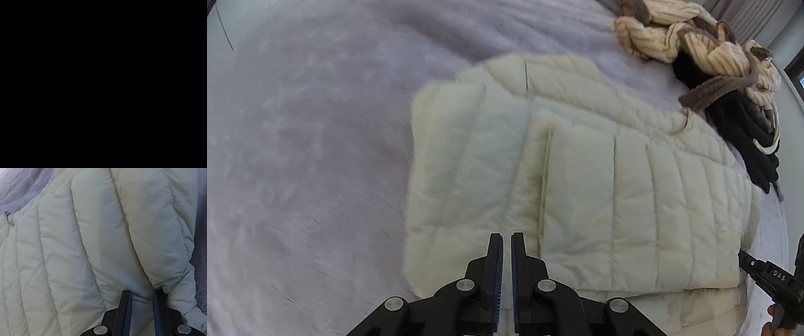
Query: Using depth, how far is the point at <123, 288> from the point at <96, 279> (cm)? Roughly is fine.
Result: 2
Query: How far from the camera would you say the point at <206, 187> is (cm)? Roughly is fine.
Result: 12
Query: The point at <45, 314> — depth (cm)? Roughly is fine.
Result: 13
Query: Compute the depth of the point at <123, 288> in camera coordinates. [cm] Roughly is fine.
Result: 11
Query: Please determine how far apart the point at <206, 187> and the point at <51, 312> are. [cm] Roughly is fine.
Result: 16
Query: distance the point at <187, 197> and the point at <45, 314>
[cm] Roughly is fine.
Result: 13
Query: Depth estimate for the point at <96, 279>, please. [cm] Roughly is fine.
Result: 12
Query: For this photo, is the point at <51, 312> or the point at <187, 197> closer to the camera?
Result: point at <187, 197>
